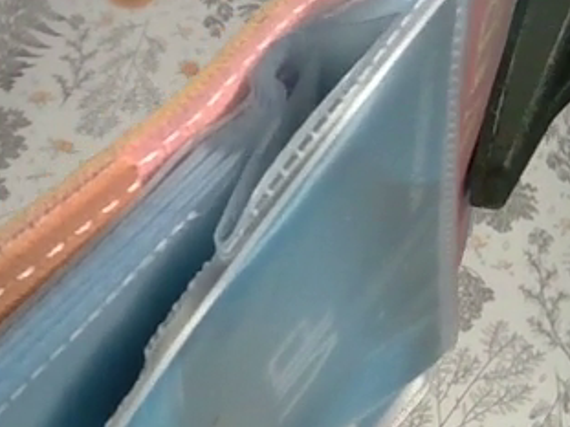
Point <492, 404> vs point <164, 164>: is the first one nearer the camera?
A: No B: Yes
A
Point <486, 314> vs point <393, 118>: is the first one nearer the camera?
A: Yes B: No
B
So how far away from us is point <565, 328> in this picture?
A: 13.0 centimetres B: 120.2 centimetres C: 57.2 centimetres D: 27.3 centimetres
C
Estimate the distance that separates point <486, 314> and point <565, 328>.
A: 5.3 centimetres B: 2.5 centimetres
A
Find the depth of point <495, 369>.
A: 55.0 centimetres B: 27.2 centimetres
A
Measure how far point <514, 382> and point <393, 118> are from each other.
A: 48.3 centimetres B: 22.6 centimetres
A
Less than 40 centimetres between the lens and point <514, 382>?
A: Yes B: No
B
